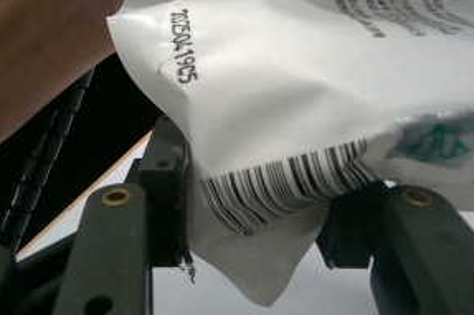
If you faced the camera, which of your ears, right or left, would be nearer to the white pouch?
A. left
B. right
A.
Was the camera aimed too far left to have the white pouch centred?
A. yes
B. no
A.
